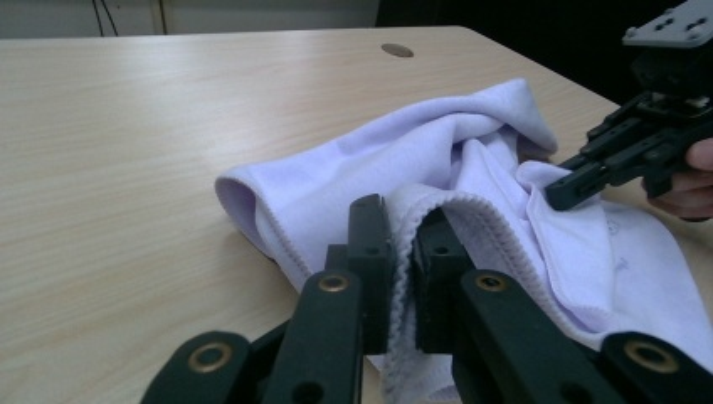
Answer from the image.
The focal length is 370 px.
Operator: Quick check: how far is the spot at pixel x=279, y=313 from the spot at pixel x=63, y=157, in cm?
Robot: 19.2 cm
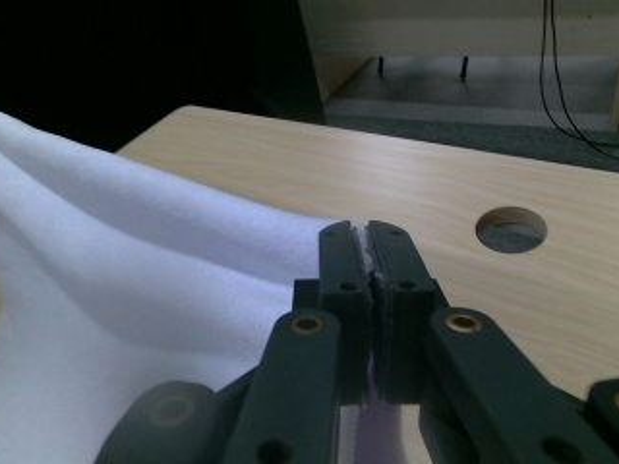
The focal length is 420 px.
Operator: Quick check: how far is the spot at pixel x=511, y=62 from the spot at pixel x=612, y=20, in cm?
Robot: 64.5 cm
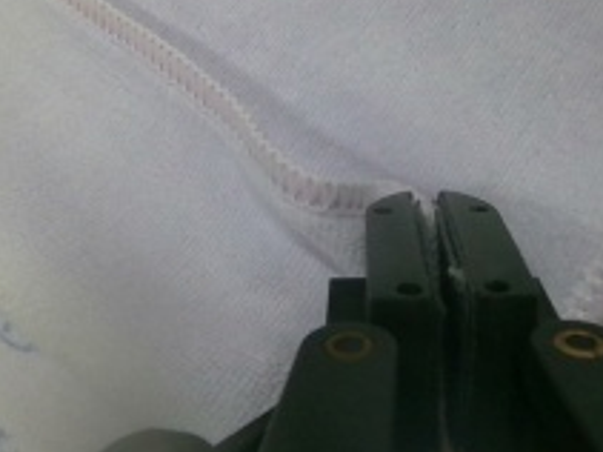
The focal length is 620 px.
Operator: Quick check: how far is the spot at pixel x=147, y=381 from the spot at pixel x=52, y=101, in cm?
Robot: 8.3 cm
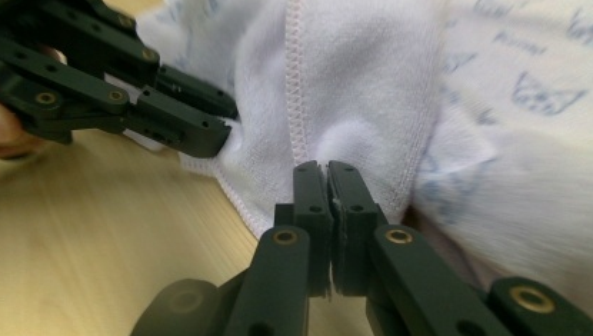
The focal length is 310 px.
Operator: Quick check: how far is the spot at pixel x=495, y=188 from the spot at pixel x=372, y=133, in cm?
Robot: 4.6 cm
